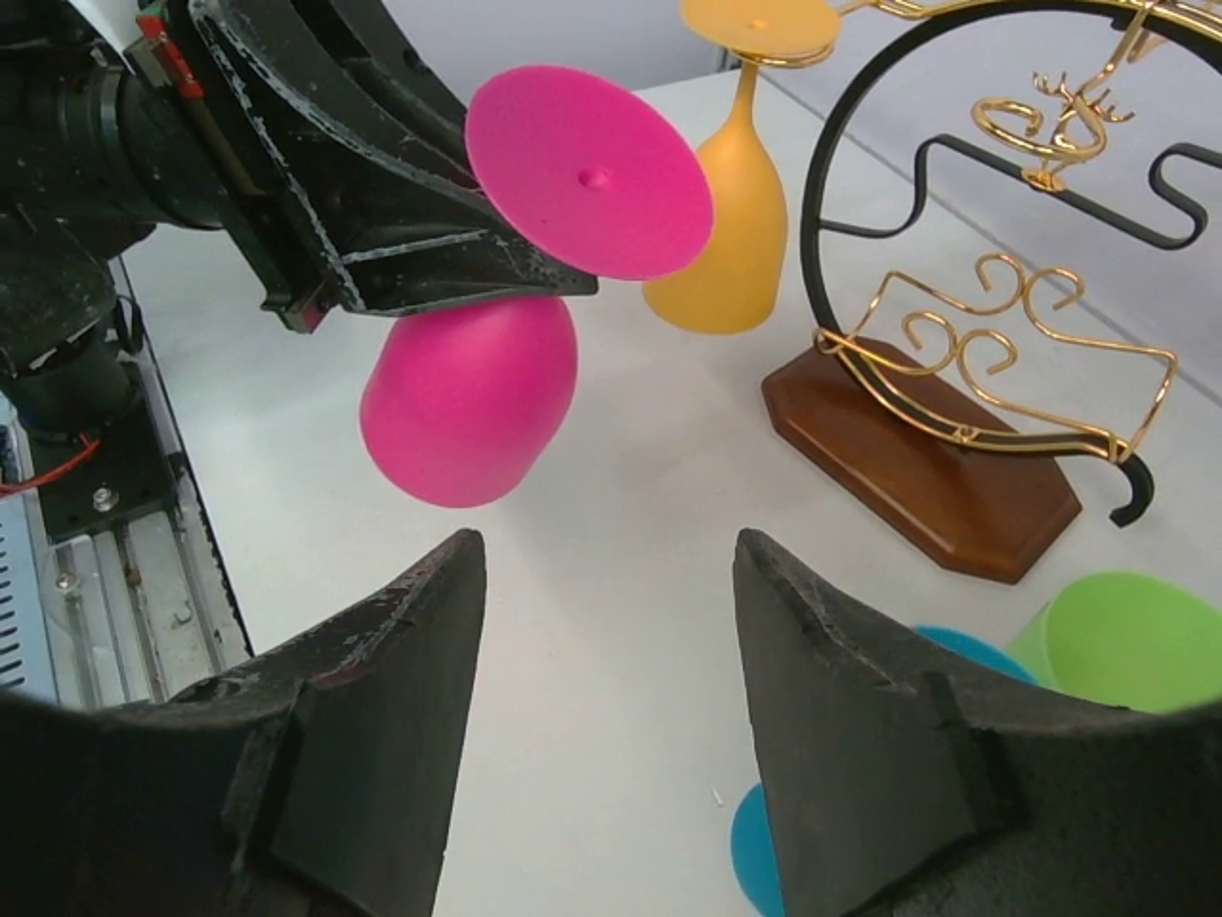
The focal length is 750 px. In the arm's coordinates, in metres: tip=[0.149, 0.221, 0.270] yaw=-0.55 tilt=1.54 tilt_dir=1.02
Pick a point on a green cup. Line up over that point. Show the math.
Green cup: at (1121, 639)
Where the gripper would land: (577, 826)
Error right in the picture ≈ 0.213 m
Error up in the picture ≈ 0.044 m
Picture right, in the arm's axes = (cos(yaw), sin(yaw)) = (cos(-0.55), sin(-0.55)) = (0.853, -0.523)
Picture up, in the arm's axes = (-sin(yaw), cos(yaw)) = (0.523, 0.853)
Move = error right × picture right + error up × picture up = 0.213 × (0.853, -0.523) + 0.044 × (0.523, 0.853) = (0.205, -0.074) m
New position = tip + move = (0.149, 0.221) + (0.205, -0.074) = (0.354, 0.147) m
Length of the move = √(0.205² + (-0.074)²) = 0.218 m
Lined up before the move (within 0.02 m)? 0.218 ≥ 0.02, so no
